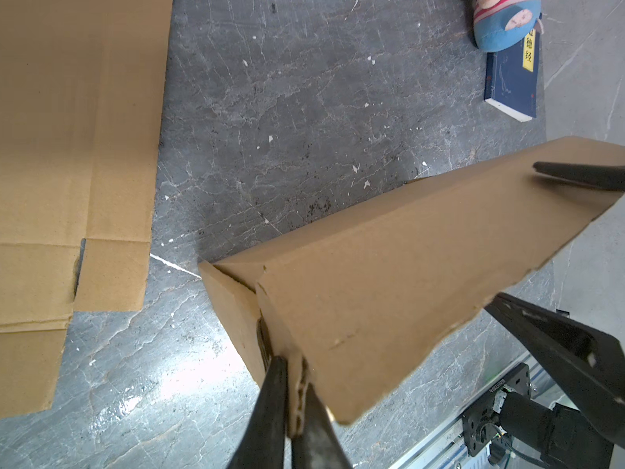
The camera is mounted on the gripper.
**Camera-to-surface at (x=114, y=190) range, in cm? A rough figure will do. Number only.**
19

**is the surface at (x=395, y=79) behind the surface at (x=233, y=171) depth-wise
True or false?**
true

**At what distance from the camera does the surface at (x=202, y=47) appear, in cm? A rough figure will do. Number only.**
22

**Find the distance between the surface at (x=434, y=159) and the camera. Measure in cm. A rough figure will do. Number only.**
39

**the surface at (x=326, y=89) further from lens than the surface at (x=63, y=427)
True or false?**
true

